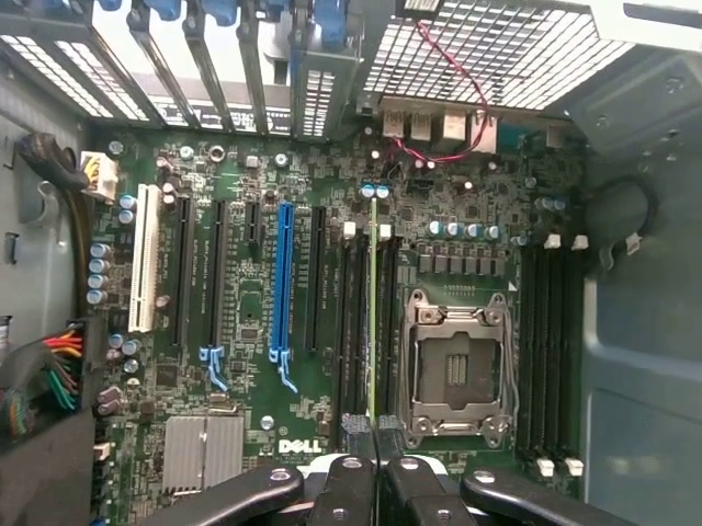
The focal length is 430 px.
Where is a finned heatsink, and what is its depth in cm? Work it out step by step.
Position in the image: (204, 450)
Endpoints: (165, 454), (241, 454)
Span in pixels = 241 - 165 = 76 px
True span ≈ 4.4 cm
Depth = focal length × true span / span in pixels = 430 × 4.4 / 76 = 24.9 cm
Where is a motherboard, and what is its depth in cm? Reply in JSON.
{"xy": [253, 317], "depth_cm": 26.9}
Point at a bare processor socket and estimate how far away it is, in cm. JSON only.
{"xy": [454, 366], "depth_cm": 28.3}
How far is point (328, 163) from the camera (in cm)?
28.0
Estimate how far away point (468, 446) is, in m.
0.28
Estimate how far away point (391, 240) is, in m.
0.27
